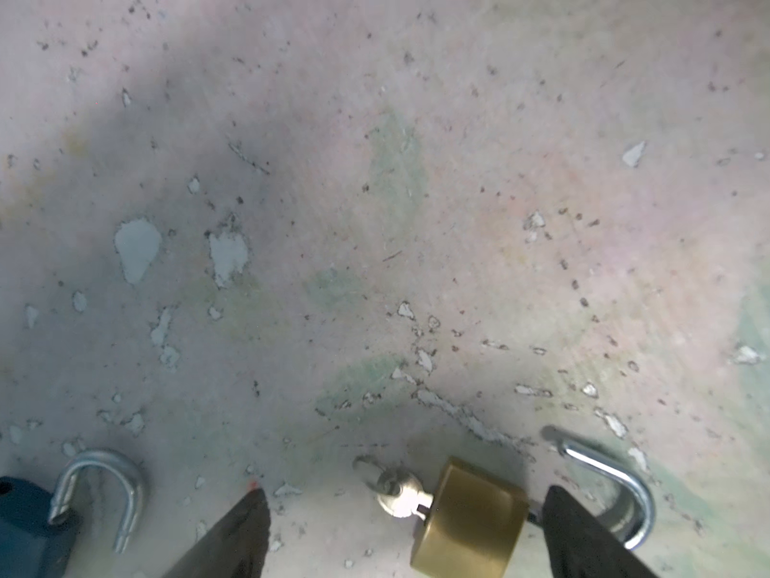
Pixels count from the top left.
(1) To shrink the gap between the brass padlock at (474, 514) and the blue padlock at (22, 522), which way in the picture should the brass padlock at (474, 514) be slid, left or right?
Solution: Left.
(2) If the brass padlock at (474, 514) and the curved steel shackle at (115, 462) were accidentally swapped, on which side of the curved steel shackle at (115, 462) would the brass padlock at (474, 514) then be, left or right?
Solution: Left.
